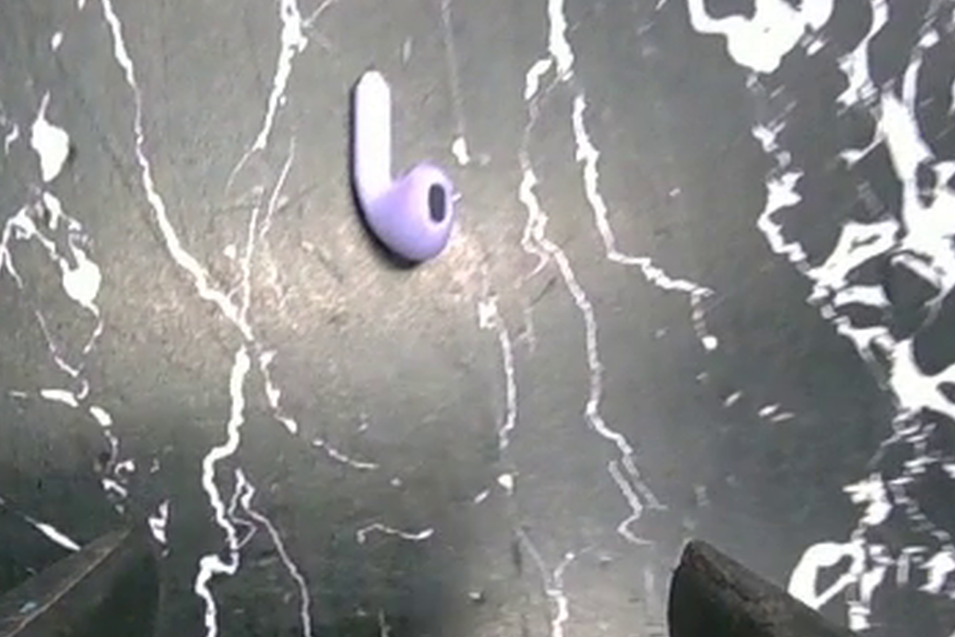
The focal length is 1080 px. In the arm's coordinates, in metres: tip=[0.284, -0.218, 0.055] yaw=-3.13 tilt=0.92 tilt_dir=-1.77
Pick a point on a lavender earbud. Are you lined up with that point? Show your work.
Lavender earbud: pixel (407, 210)
Where the gripper would land if lowered vertically: (353, 538)
Gap right in the image ≈ 0.007 m
Gap up in the image ≈ 0.055 m
Image right, in the arm's axes = (cos(yaw), sin(yaw)) = (cos(-3.13), sin(-3.13)) = (-1.000, -0.012)
Image up, in the arm's axes = (-sin(yaw), cos(yaw)) = (0.012, -1.000)
Move = gap right · image right + gap up · image up = 0.007 · (-1.000, -0.012) + 0.055 · (0.012, -1.000) = (-0.006, -0.055) m
Goal = tip + move = (0.284, -0.218) + (-0.006, -0.055) = (0.278, -0.273) m
Distance to move = √((-0.006)² + (-0.055)²) = 0.055 m
Lined up (within 0.02 m)? 0.055 ≥ 0.02, so no
